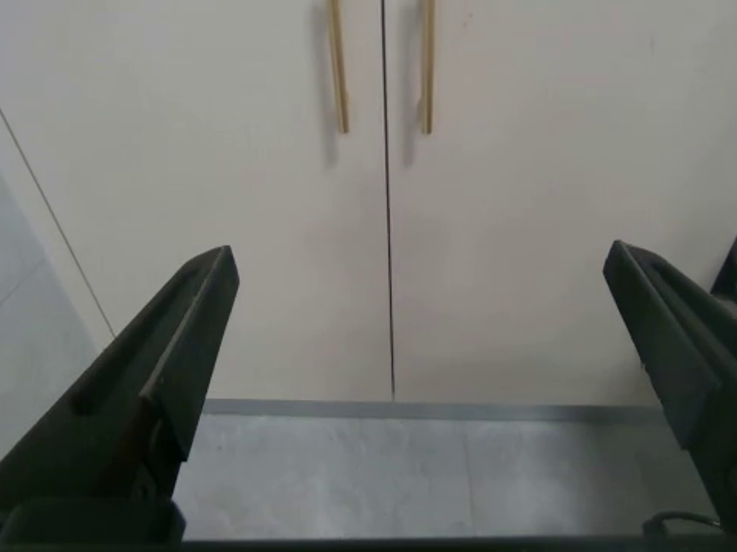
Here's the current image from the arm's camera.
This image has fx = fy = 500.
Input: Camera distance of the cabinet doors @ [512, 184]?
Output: 510 mm
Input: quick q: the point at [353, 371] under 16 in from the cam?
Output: no
